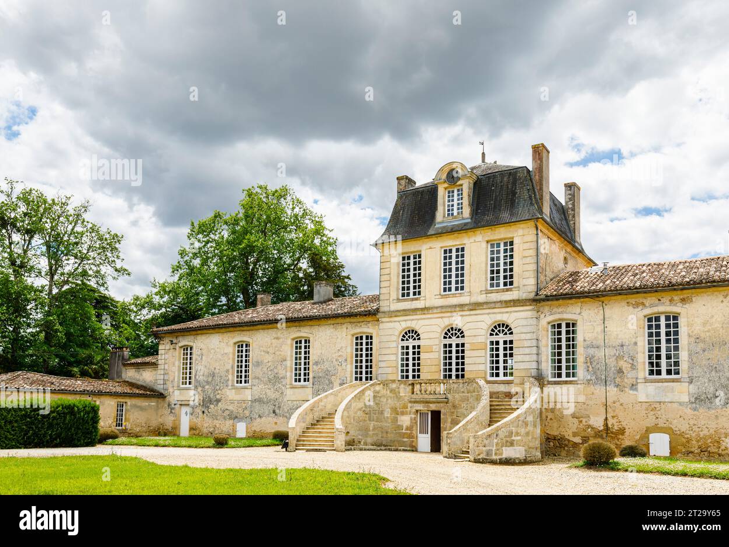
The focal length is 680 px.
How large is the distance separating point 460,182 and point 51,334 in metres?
23.8

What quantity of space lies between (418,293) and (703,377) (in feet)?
33.2

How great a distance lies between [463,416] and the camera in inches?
872

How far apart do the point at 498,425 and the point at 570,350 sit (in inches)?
179

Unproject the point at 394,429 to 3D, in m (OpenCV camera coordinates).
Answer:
(1.06, 5.42, 23.54)

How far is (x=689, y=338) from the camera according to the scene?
20.0 m

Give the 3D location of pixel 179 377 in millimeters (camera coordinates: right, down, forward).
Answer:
(-8752, 4931, 32229)

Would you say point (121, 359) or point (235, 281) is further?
point (235, 281)

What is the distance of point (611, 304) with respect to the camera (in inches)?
841

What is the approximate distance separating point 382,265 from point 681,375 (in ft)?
37.4

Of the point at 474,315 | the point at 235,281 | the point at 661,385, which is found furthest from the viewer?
the point at 235,281

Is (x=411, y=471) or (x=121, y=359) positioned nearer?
(x=411, y=471)

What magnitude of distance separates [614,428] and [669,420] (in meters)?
1.58

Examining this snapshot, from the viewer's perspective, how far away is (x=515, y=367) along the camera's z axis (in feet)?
74.7

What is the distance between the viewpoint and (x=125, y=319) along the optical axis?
4203cm

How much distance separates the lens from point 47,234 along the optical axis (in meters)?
37.1

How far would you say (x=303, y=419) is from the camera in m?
22.9

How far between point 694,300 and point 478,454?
7998 millimetres

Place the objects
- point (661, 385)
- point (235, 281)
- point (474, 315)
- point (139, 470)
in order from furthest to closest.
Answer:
point (235, 281)
point (474, 315)
point (661, 385)
point (139, 470)

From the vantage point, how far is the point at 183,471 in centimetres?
1439

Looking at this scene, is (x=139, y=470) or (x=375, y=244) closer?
(x=139, y=470)

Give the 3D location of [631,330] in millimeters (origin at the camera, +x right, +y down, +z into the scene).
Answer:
(8231, 1751, 20886)
